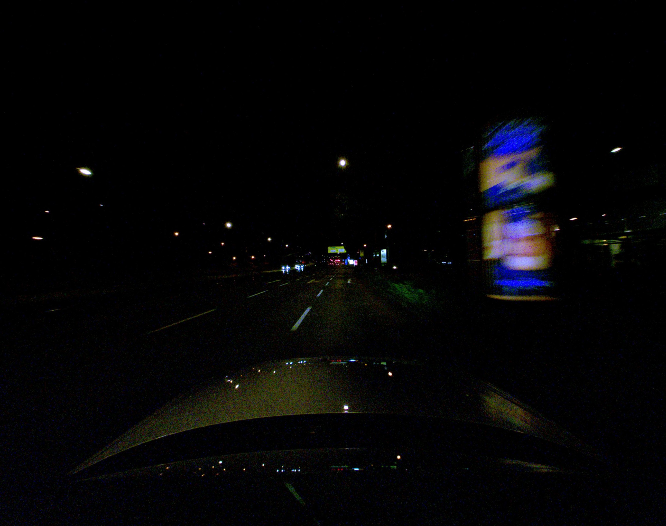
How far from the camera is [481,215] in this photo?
501 cm

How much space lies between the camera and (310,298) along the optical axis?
1097cm

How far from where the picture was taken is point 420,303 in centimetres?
804

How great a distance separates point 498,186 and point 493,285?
6.29ft

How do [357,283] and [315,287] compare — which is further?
[357,283]

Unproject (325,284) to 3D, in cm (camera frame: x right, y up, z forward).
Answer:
(-88, -167, 1862)

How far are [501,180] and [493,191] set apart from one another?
0.24 metres

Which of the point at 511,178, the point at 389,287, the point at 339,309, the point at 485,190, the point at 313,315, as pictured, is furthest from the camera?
the point at 389,287

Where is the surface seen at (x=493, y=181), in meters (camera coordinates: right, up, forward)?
(3.05, 1.55, 4.89)

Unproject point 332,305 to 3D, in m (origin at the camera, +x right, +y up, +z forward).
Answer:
(-0.19, -1.58, 9.10)

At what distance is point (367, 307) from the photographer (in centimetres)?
869

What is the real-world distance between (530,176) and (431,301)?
4.13 m

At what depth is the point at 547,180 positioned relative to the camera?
4711mm

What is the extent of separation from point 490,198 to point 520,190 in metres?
0.47

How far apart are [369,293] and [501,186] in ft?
27.7

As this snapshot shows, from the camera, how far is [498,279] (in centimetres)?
481

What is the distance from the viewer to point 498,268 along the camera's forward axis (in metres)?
4.84

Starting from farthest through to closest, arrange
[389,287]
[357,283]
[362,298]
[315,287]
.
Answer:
[357,283] → [315,287] → [389,287] → [362,298]

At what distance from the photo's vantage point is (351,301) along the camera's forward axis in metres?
9.99

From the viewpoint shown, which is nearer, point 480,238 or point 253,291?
point 480,238

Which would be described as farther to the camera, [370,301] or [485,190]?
[370,301]

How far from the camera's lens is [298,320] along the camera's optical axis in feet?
22.0

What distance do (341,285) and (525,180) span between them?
45.5ft
